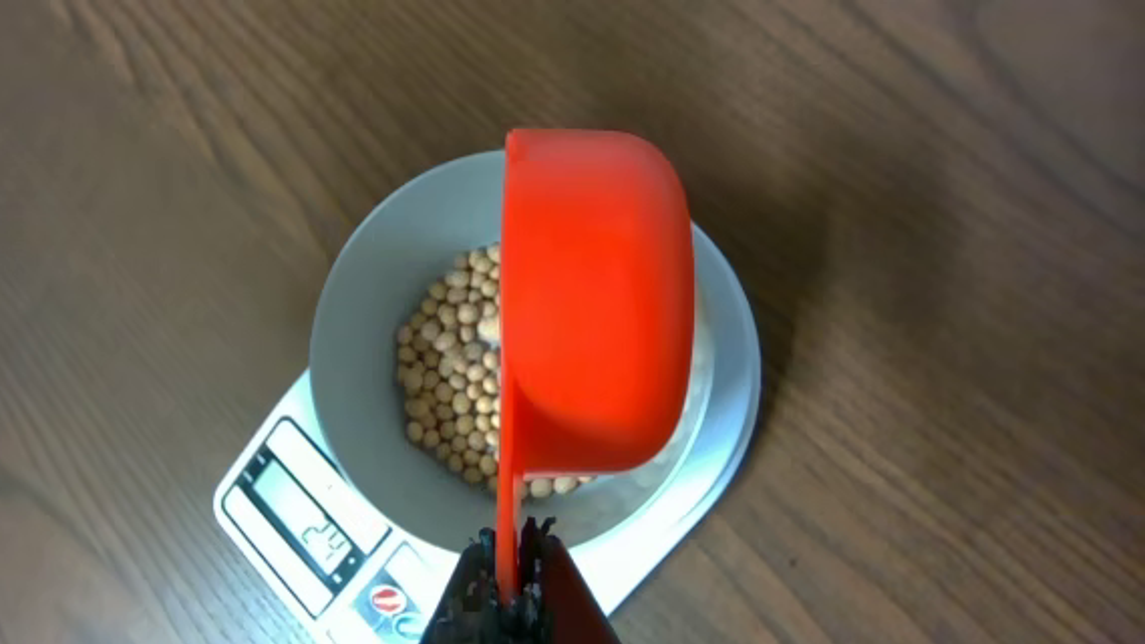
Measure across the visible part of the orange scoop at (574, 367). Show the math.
Actual size ~ 2.6 cm
Edges: (503, 366), (688, 369)
Apparent size = sqrt((688 - 503)**2 + (369 - 366)**2) = 185 px
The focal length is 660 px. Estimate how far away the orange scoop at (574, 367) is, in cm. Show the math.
Depth = focal length * actual size / apparent size = 660 * 2.6 / 185 = 9.3 cm
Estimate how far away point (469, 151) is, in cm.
28.8
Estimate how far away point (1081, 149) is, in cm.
22.8
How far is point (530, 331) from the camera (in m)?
0.090
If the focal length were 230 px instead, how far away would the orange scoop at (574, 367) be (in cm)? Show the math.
Depth = focal length * actual size / apparent size = 230 * 2.6 / 185 = 3.2 cm
